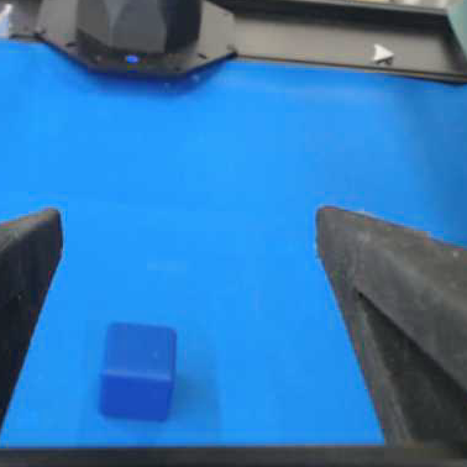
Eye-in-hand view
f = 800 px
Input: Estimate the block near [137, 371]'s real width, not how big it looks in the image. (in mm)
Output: It measures about 39 mm.
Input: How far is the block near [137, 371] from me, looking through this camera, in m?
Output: Close to 0.430 m.
